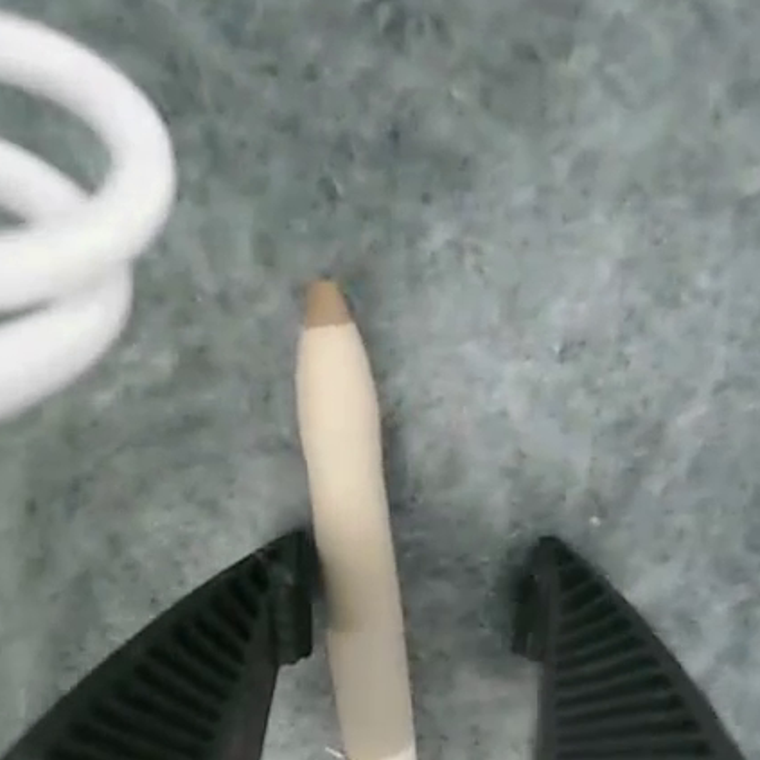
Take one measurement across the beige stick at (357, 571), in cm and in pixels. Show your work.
Real size ≈ 1.0 cm
Endpoints: (324, 576), (396, 567)
Size in the image = √((396 − 324)² + (576 − 567)²) = 73 px
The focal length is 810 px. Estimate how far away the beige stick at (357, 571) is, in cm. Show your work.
Distance from the camera = focal length × real size / size in the image = 810 × 1.0 / 73 = 11.1 cm
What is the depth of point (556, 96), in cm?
10.8
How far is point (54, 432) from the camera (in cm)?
11.3
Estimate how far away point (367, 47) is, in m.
0.105
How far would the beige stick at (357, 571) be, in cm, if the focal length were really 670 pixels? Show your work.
Distance from the camera = focal length × real size / size in the image = 670 × 1.0 / 73 = 9.2 cm
